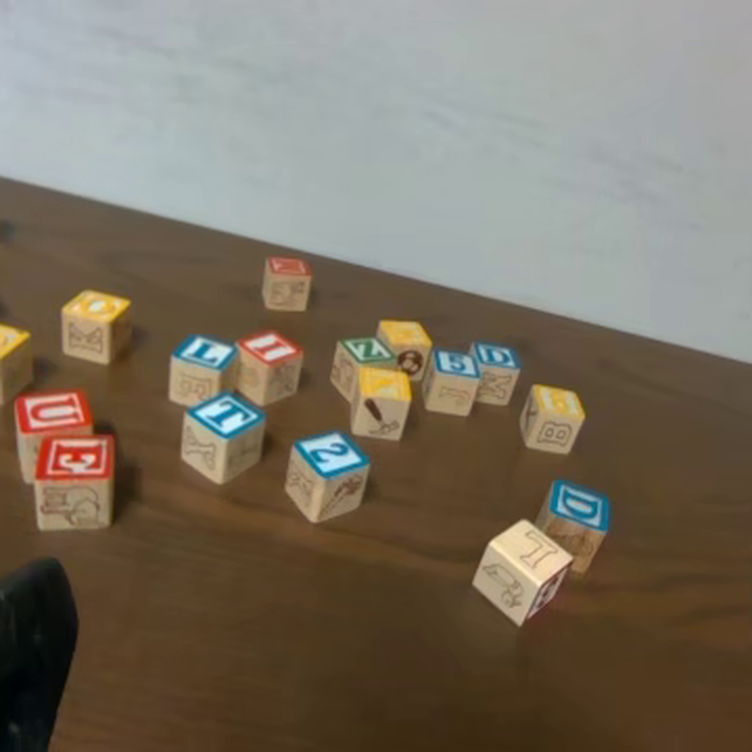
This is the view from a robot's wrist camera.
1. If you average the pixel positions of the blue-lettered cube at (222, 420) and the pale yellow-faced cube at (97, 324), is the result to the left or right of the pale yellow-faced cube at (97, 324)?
Right.
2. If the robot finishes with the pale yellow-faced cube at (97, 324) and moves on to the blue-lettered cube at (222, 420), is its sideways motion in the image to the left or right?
Right.
